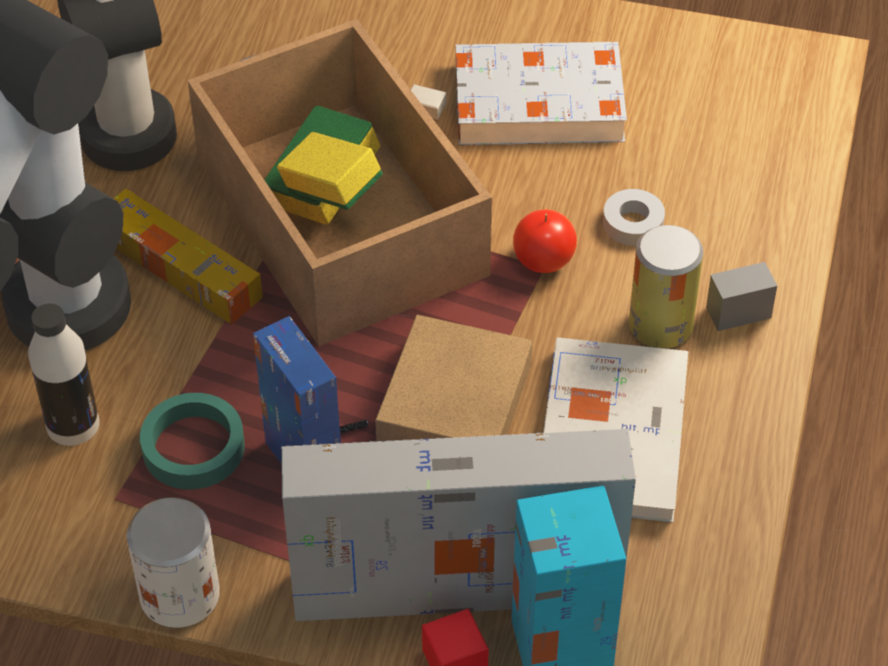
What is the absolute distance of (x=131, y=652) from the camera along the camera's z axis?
9.759 feet

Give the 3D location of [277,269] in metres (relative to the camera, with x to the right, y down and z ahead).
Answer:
(-0.173, -0.066, 2.182)

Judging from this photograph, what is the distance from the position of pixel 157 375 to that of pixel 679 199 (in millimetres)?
594

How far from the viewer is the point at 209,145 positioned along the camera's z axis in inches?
88.32

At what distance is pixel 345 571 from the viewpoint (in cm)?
188.2

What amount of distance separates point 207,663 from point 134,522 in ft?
3.687

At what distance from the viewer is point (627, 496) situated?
1.819 m

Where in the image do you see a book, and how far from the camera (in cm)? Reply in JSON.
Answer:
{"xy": [539, 94], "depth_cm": 233.2}

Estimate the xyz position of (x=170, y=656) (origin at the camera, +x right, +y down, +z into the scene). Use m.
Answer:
(-0.385, 0.456, 2.970)

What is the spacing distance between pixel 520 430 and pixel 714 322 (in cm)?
24.4

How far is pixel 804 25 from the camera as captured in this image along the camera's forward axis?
379.5cm

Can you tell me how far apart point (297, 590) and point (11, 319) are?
1.490 ft

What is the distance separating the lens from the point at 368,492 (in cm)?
179.2

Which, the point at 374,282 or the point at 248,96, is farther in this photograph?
the point at 248,96

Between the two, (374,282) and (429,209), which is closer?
(374,282)

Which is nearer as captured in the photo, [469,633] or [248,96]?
[469,633]

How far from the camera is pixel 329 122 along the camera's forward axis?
223.8 cm

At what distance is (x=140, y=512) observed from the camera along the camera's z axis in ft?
6.189
